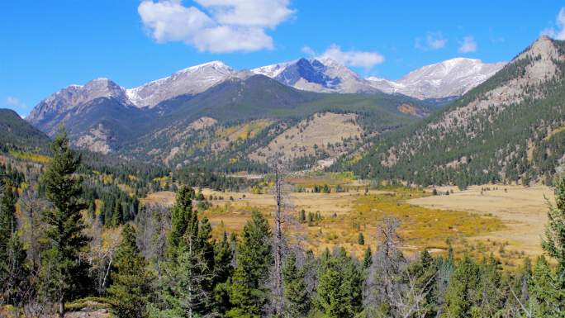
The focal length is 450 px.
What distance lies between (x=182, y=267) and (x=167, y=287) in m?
2.82

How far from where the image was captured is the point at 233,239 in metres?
76.4

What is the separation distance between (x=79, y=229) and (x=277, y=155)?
62.4 feet

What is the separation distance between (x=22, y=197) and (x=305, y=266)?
92.5ft

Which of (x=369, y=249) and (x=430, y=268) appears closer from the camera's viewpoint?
(x=430, y=268)

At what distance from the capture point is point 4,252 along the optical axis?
36.3 meters

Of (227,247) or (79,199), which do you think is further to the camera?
(227,247)

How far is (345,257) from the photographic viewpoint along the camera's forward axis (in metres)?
54.1

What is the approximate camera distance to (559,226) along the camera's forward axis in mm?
19562

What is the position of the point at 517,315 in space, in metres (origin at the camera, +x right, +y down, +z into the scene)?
(5.74, 3.83, 10.97)

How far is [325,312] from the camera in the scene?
3391cm

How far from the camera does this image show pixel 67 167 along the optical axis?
3275 centimetres

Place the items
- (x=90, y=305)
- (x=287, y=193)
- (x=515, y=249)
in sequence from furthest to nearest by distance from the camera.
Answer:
(x=515, y=249), (x=90, y=305), (x=287, y=193)

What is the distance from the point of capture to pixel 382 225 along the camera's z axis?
97.1ft

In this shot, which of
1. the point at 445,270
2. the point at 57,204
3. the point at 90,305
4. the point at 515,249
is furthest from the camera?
the point at 515,249

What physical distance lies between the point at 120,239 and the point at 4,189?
68.1ft

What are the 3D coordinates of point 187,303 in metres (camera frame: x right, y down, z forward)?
(-4.77, 7.23, 22.47)

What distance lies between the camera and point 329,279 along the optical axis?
1324 inches

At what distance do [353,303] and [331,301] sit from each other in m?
4.89

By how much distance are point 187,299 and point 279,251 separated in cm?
522

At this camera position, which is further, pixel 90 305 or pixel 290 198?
pixel 90 305

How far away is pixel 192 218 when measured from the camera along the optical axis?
33.1 metres

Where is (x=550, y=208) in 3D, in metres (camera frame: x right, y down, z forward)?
(12.21, 2.26, 20.45)
